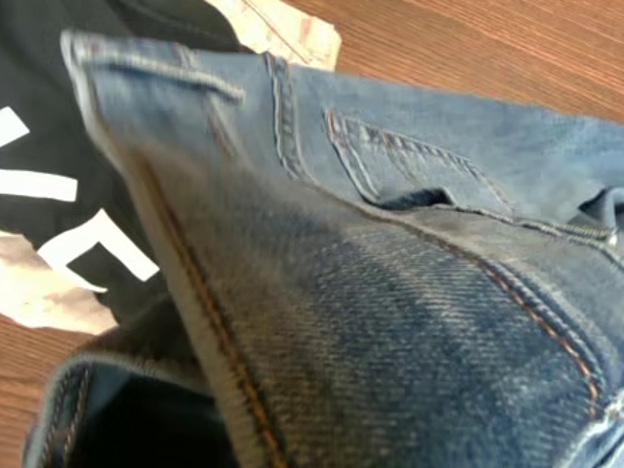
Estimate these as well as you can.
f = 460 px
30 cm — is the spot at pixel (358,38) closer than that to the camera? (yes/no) no
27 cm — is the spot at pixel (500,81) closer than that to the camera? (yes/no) no
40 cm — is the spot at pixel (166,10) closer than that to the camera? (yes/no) yes
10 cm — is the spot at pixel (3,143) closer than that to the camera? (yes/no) no
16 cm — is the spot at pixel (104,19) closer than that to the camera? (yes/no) no
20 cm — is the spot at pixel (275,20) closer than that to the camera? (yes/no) no
